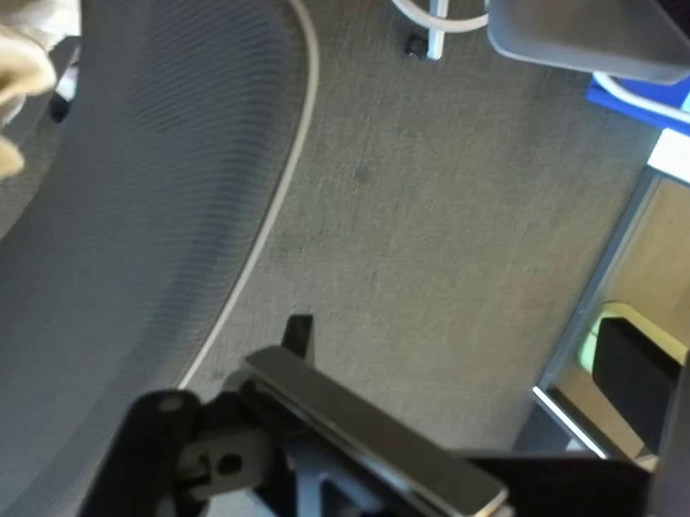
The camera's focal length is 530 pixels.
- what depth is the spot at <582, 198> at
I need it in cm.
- 201.6cm
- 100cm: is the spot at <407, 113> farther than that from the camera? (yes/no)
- yes
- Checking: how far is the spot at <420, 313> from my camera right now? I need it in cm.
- 200.0cm
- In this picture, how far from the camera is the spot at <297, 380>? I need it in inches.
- 4.3in
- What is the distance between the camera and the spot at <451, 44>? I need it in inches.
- 59.7in
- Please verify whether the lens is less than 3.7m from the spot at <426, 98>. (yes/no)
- yes
